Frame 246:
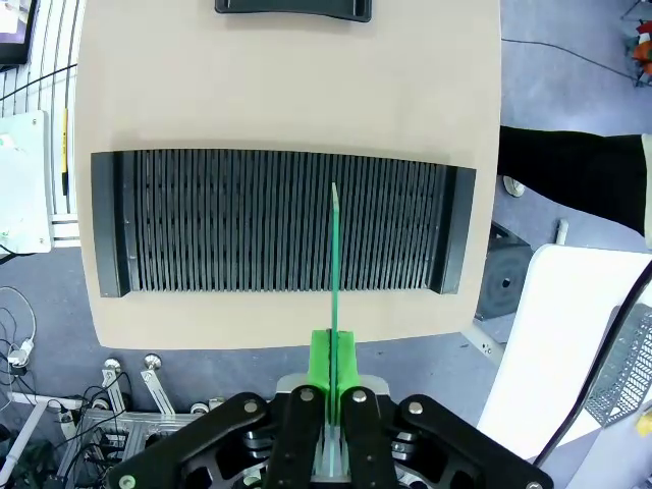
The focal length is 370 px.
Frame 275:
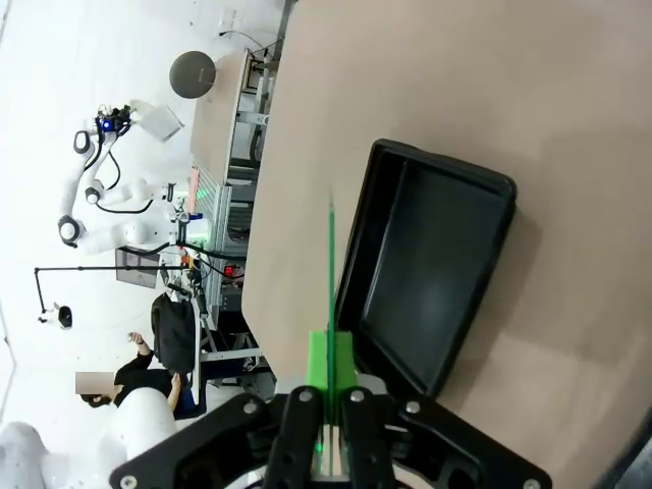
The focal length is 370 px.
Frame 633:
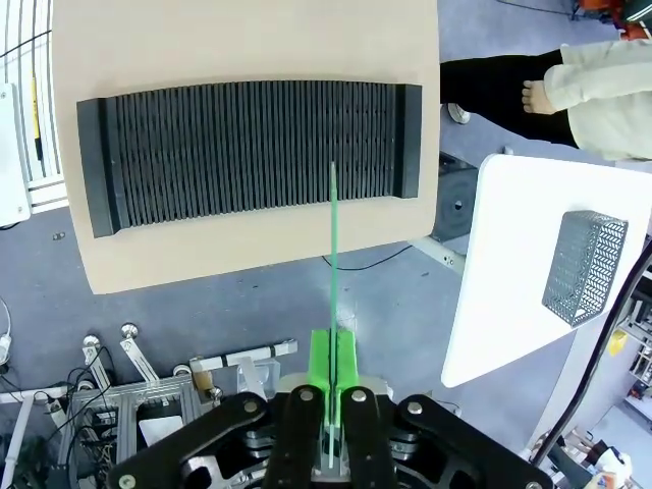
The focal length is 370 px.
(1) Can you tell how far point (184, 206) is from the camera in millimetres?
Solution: about 464 mm
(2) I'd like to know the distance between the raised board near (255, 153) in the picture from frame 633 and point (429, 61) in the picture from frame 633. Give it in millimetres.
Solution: about 333 mm
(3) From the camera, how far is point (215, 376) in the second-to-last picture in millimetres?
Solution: about 2329 mm
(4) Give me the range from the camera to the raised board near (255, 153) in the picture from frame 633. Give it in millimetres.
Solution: about 475 mm
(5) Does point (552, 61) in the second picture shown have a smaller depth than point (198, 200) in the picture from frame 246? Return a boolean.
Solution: true
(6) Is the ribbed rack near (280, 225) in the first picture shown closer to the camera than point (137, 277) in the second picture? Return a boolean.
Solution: true
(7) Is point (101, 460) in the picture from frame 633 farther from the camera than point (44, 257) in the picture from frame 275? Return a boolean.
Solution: false
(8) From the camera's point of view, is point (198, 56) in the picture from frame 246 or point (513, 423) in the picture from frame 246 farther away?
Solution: point (513, 423) in the picture from frame 246
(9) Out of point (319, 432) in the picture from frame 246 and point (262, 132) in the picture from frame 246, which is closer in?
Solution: point (319, 432) in the picture from frame 246
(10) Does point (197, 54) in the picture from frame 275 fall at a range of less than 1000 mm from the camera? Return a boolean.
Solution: false
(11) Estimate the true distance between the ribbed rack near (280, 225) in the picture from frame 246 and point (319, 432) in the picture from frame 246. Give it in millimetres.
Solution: about 366 mm
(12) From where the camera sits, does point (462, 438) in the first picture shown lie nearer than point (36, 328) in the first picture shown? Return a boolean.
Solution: true
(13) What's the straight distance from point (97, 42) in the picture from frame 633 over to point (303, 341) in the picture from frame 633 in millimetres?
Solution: about 1595 mm
